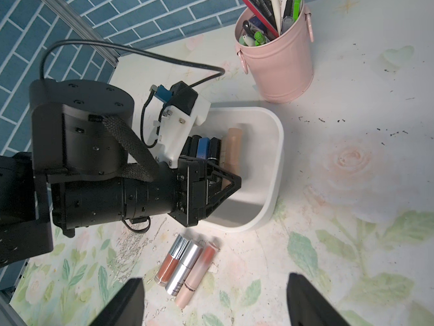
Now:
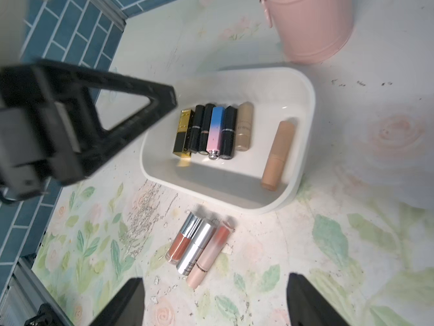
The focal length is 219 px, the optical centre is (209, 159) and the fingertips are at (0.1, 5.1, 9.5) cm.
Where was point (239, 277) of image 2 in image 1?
[224, 294]
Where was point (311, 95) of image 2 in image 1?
[279, 130]
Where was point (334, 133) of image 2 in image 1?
[302, 161]
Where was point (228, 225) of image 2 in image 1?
[213, 245]
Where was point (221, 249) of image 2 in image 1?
[207, 268]
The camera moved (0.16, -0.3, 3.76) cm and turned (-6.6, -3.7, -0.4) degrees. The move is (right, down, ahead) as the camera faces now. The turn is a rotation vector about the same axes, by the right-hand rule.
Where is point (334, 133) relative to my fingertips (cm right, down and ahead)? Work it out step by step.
Match in image 1: (302, 161)
Lens distortion: small
Without the rotation = (302, 161) rotated by (6.6, 3.7, 0.4) degrees = (320, 136)
Disparity in x = 320 - 334 = -14 px
Pixels from centre = 320 - 209 = 111 px
Depth = (focal length * move right - pixels from centre * move ahead) / disparity = (219 * 0.16 - 111 * 3.76) / (-14) = (35.04 - 417.36) / (-14) = -382.32 / (-14) = 27.3 cm
Right of the camera ≈ 15.5 cm
Down from the camera ≈ -3.0 cm
From the fingertips = (right, down, depth) - fingertips = (15.5, -3.0, 27.3) - (0.1, 5.1, 9.5) = (15.4, -8.1, 17.8) cm
Would the fingertips close on that exact spot? no
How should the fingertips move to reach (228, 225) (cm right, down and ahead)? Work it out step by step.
Match in image 1: (213, 245)
Lens distortion: small
Without the rotation = (213, 245) rotated by (6.6, 3.7, 0.4) degrees = (226, 217)
Disparity in y = 217 - 225 = -8 px, too small to triangulate
Estimated depth ≈ 29.9 cm
Right of the camera ≈ 2.5 cm
Down from the camera ≈ 8.4 cm
From the fingertips = (right, down, depth) - fingertips = (2.5, 8.4, 29.9) - (0.1, 5.1, 9.5) = (2.4, 3.3, 20.4) cm
Would the fingertips close on that exact spot? no
